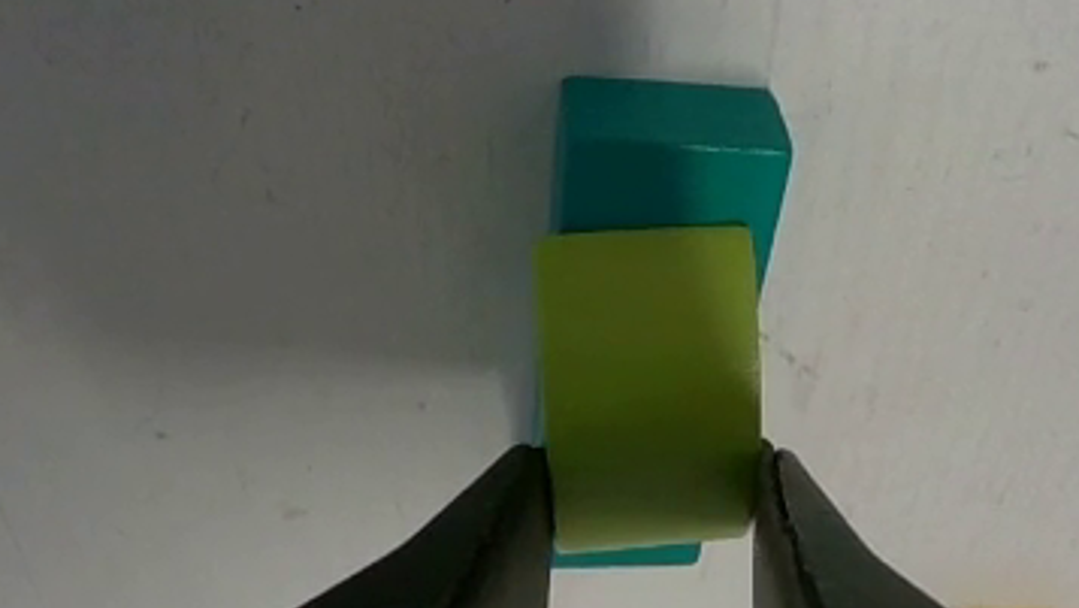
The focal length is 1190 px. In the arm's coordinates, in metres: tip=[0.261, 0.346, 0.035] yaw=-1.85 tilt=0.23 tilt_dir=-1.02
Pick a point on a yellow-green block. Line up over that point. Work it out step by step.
Yellow-green block: at (642, 367)
Going straight down, the gripper lands at: (652, 470)
Error right in the image ≈ -0.002 m
Error up in the image ≈ 0.021 m
Image right, in the arm's axes = (cos(yaw), sin(yaw)) = (cos(-1.85), sin(-1.85)) = (-0.276, -0.961)
Image up, in the arm's axes = (-sin(yaw), cos(yaw)) = (0.961, -0.276)
Move = error right × image right + error up × image up = -0.002 × (-0.276, -0.961) + 0.021 × (0.961, -0.276) = (0.021, -0.004) m
New position = tip + move = (0.261, 0.346) + (0.021, -0.004) = (0.282, 0.342) m
Length of the move = √(0.021² + (-0.004)²) = 0.021 m
Lined up to begin with (within 0.02 m)? 0.021 ≥ 0.02, so no
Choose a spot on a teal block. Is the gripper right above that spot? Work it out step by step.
Teal block: at (678, 155)
Going straight down, the gripper lands at: (652, 470)
Error right in the image ≈ 0.004 m
Error up in the image ≈ 0.041 m
Image right, in the arm's axes = (cos(yaw), sin(yaw)) = (cos(-1.85), sin(-1.85)) = (-0.276, -0.961)
Image up, in the arm's axes = (-sin(yaw), cos(yaw)) = (0.961, -0.276)
Move = error right × image right + error up × image up = 0.004 × (-0.276, -0.961) + 0.041 × (0.961, -0.276) = (0.038, -0.015) m
New position = tip + move = (0.261, 0.346) + (0.038, -0.015) = (0.299, 0.331) m
Length of the move = √(0.038² + (-0.015)²) = 0.041 m
Lined up (within 0.02 m)? 0.041 ≥ 0.02, so no
